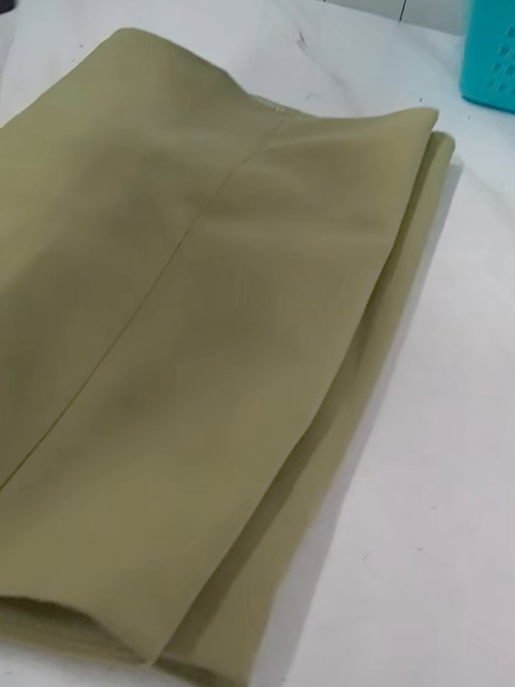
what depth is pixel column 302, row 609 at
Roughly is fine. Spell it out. Eight inches.
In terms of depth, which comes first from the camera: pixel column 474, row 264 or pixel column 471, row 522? Pixel column 471, row 522.
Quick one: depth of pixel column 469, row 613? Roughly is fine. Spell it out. Eight inches.
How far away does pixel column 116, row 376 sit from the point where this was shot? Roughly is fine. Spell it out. Nine inches.
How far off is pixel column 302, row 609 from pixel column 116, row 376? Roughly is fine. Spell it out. Four inches.
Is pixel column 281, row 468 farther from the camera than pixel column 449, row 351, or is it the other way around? Pixel column 449, row 351.
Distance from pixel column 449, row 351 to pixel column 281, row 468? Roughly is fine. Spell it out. Five inches.
